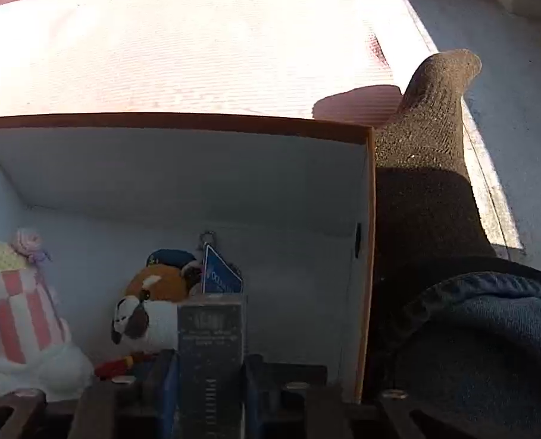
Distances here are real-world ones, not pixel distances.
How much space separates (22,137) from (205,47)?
28.7 centimetres

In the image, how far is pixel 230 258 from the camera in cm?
33.1

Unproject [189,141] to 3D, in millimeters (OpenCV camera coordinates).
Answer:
(-49, -49, 271)

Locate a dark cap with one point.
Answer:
(172, 258)

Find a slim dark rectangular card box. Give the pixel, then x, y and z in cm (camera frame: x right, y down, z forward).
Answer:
(212, 368), at (-1.5, 4.1, 11.7)

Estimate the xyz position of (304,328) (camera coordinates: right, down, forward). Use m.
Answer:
(0.024, 0.073, 0.296)

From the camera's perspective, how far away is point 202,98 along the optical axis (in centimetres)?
44.8

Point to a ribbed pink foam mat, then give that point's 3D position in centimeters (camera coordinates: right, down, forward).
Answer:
(160, 35), at (-13.6, -24.2, 53.4)

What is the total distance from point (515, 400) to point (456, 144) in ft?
0.705

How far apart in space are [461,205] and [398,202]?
0.141ft

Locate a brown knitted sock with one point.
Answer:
(428,125)

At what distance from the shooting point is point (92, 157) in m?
0.297

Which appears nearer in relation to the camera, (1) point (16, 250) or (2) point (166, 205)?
(1) point (16, 250)

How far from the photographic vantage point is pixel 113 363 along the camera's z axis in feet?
0.775

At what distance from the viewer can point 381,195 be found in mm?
292

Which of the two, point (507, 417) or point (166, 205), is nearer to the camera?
point (507, 417)

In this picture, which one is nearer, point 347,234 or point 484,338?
point 484,338

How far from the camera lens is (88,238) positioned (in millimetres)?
347

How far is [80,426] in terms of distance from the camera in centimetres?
6.8

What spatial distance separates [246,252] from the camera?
13.08 inches

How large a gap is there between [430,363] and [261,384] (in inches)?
4.67
